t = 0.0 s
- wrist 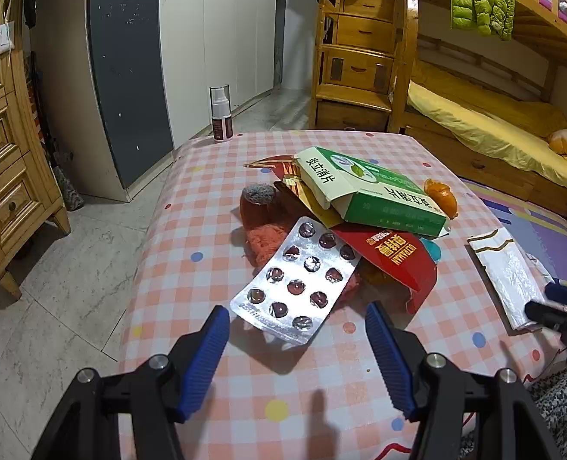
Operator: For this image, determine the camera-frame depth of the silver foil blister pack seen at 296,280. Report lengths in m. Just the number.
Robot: 0.182
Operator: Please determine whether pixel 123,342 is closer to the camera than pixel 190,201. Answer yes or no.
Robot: yes
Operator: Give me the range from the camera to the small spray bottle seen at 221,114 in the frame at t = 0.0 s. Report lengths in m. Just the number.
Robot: 0.396
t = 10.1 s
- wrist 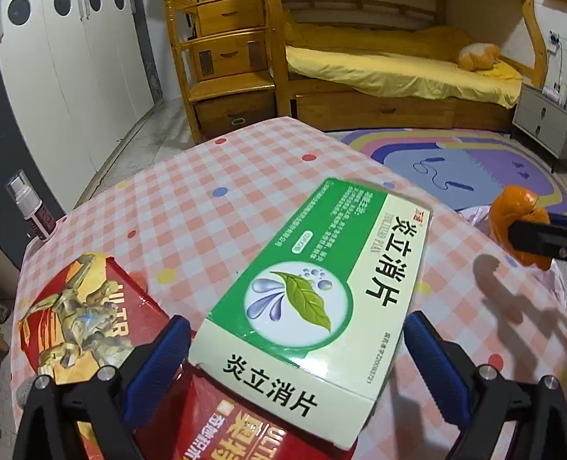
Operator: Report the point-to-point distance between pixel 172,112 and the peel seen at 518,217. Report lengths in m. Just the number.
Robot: 2.255
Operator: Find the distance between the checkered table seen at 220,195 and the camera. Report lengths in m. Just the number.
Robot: 0.243
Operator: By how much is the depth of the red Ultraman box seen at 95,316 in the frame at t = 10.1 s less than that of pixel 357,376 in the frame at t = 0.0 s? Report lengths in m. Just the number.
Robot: 0.042
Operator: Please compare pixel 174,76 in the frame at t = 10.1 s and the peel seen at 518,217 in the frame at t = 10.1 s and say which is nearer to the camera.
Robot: peel seen at 518,217 in the frame at t = 10.1 s
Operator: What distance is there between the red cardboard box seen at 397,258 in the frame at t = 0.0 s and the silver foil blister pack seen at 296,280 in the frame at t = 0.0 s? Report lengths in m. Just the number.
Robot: 0.078
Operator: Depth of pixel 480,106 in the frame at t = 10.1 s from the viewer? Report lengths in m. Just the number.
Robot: 1.153
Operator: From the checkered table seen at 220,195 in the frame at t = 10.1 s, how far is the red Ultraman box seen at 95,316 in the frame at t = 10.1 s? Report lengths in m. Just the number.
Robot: 0.160
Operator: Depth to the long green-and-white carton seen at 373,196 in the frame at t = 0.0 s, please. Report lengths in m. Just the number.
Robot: 0.191
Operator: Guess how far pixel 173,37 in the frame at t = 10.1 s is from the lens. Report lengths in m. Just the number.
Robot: 0.855
